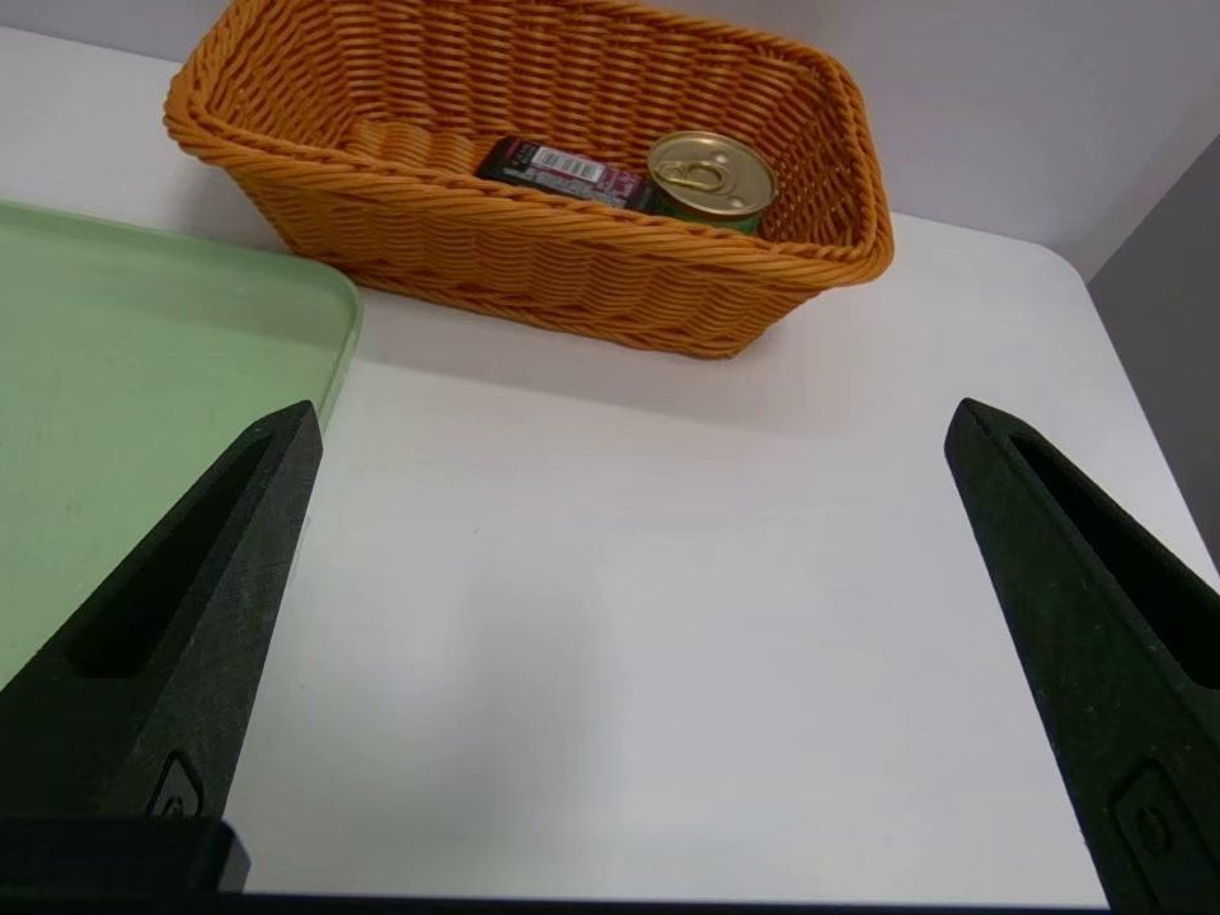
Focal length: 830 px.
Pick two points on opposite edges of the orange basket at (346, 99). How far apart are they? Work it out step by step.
True size ≈ 29.2 cm
Edge pixels: (175, 77), (890, 229)
Apparent size = sqrt((890 - 175)^2 + (229 - 77)^2) = 731 px
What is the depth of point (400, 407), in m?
0.350
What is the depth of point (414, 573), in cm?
30.4
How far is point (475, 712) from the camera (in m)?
0.276
